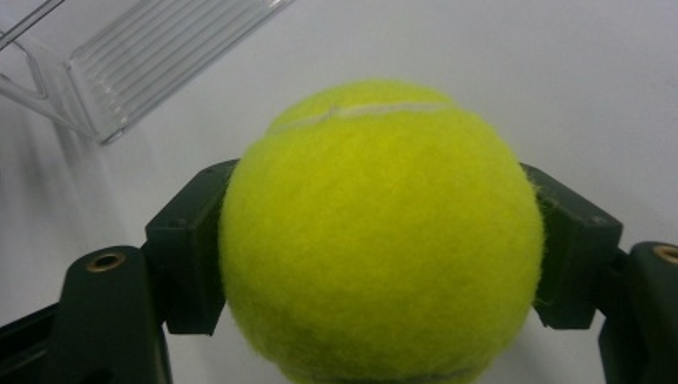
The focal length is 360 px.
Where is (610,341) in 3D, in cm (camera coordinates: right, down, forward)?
(5.2, 2.9, 6.9)

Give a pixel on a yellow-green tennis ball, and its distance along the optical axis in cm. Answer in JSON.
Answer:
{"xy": [381, 241], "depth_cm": 6.0}

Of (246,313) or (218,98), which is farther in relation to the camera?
(218,98)

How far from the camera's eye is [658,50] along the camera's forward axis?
0.151 metres

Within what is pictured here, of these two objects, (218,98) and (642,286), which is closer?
(642,286)

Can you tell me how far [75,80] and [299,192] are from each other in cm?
26.8

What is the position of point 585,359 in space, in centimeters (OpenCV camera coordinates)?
(8.5, 5.8, 12.3)

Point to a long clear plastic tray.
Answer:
(158, 55)

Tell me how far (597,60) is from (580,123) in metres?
0.032

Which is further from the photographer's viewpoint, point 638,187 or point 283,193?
point 638,187

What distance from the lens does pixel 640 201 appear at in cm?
13.4

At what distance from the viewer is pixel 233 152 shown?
19.4 centimetres

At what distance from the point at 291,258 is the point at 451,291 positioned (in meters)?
0.028

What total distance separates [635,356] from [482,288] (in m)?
0.029

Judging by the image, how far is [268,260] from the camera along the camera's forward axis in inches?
2.47

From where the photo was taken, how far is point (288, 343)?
0.065m

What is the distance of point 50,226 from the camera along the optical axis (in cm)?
21.3

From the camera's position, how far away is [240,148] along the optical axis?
0.193 metres

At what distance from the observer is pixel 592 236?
0.232ft
